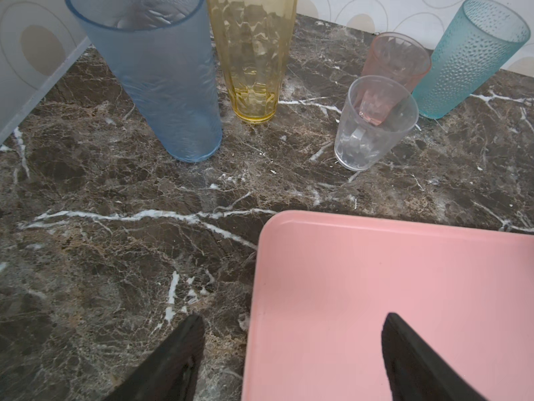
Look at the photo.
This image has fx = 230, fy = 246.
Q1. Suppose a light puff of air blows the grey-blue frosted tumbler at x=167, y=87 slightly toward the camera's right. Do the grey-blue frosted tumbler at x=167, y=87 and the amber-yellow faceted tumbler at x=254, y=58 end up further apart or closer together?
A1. closer together

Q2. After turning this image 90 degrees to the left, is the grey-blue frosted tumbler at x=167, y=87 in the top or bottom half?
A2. bottom

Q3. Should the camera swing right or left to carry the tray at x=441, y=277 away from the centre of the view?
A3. left

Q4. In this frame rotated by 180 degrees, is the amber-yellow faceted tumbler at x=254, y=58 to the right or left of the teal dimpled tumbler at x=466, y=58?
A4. right

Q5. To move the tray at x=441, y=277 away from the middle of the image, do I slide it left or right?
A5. right

